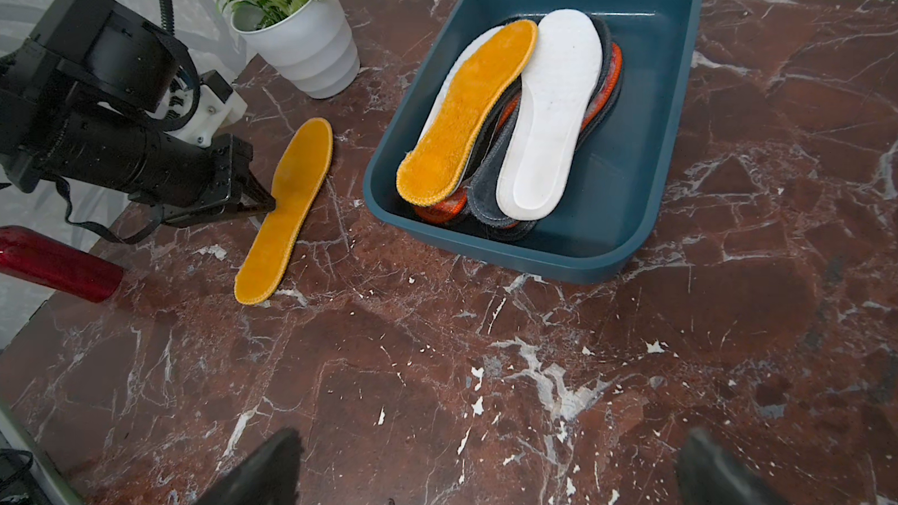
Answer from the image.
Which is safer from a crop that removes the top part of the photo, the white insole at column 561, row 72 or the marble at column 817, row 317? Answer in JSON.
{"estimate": "the marble"}
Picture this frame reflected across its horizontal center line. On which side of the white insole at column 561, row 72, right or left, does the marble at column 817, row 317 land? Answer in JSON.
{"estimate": "right"}
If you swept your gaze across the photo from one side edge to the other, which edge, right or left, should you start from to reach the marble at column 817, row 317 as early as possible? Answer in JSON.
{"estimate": "right"}
